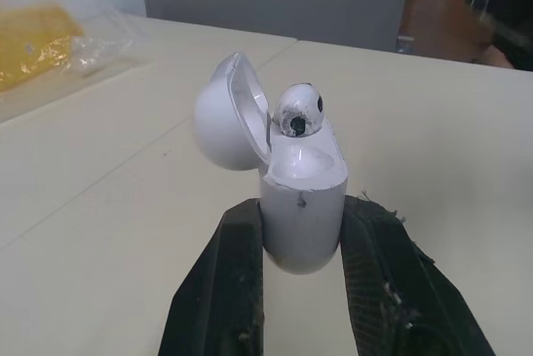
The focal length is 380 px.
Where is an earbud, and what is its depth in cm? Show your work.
Pixel: (299, 117)
Edges: (299, 84), (299, 137)
Size in the image = 137 − 84 = 53 px
Real size ≈ 1.3 cm
Distance = focal length × real size / size in the image = 380 × 1.3 / 53 = 9.3 cm
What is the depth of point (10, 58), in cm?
41.4
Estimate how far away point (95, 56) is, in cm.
46.8
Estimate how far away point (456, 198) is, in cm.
28.2
